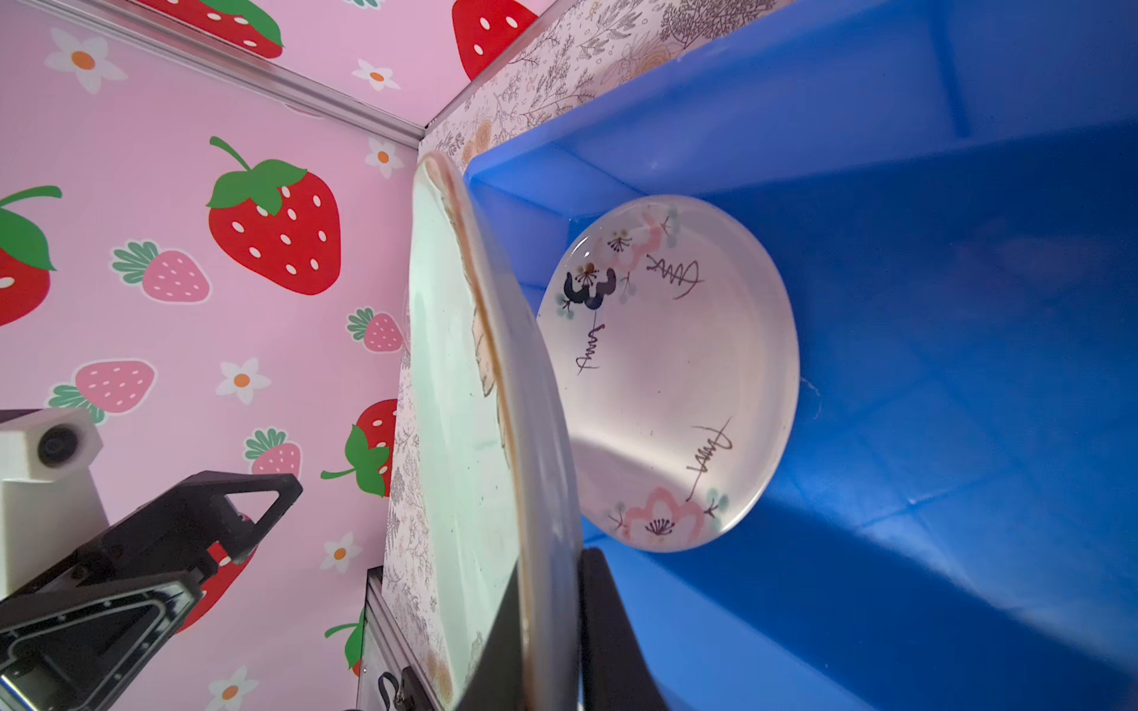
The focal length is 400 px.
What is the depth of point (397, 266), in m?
0.72
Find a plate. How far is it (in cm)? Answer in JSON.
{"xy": [665, 319], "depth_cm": 24.7}
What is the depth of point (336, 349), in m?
0.66
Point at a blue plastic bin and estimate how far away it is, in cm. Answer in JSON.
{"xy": [914, 139], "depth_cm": 15.7}
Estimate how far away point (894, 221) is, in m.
0.17
